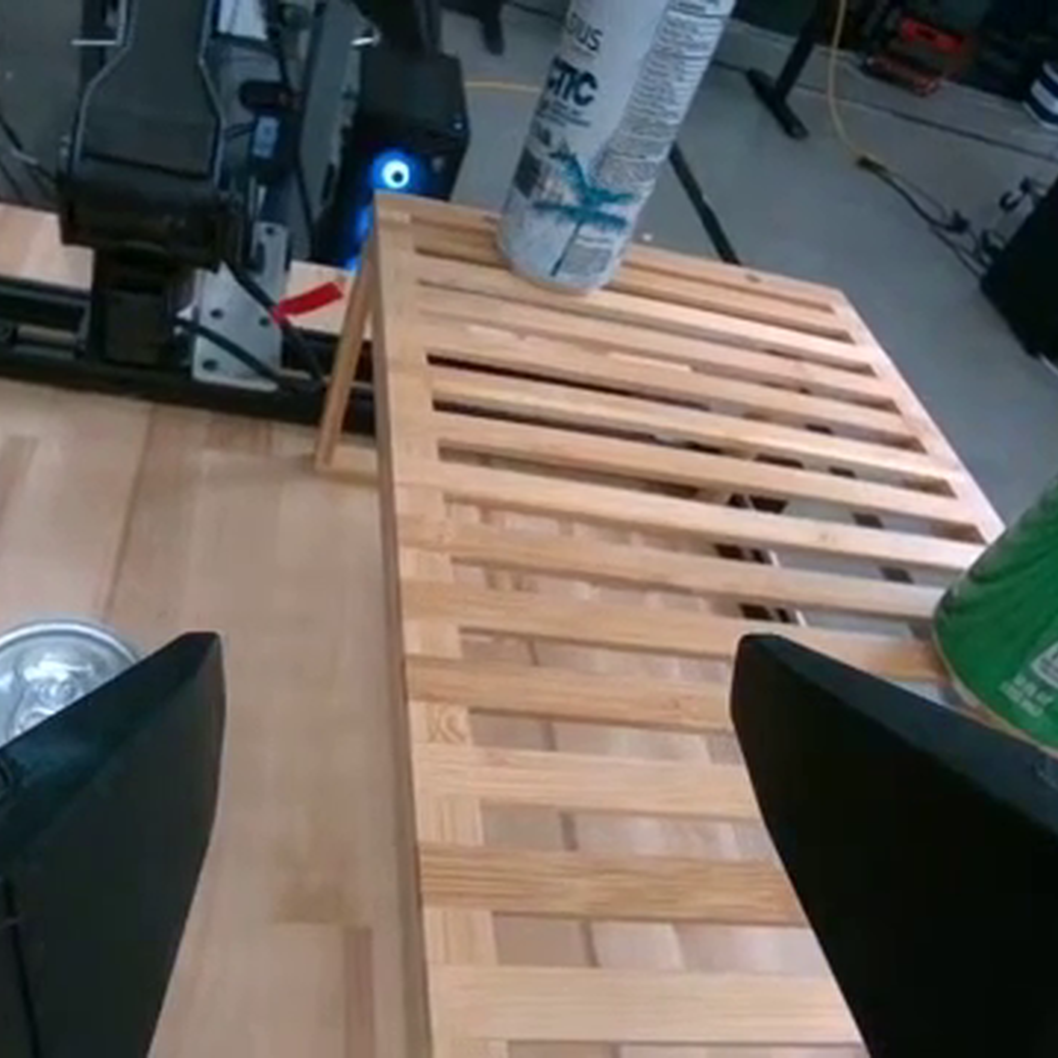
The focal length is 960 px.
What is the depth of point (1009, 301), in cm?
325.6
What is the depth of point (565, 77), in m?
0.359
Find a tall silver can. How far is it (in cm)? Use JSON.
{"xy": [633, 60], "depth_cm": 34.7}
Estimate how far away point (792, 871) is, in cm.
9.5
